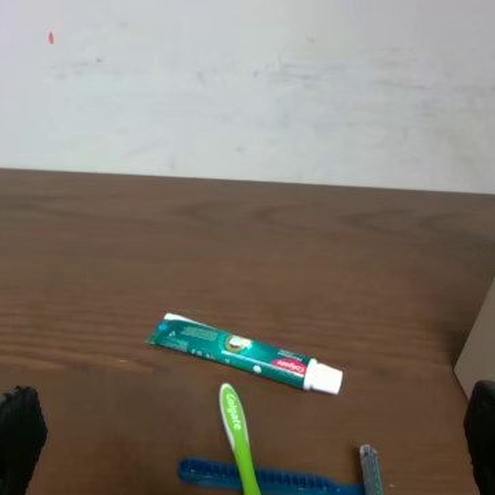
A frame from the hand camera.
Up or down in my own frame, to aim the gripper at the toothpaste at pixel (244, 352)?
Down
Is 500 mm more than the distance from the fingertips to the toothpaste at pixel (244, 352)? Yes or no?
Yes
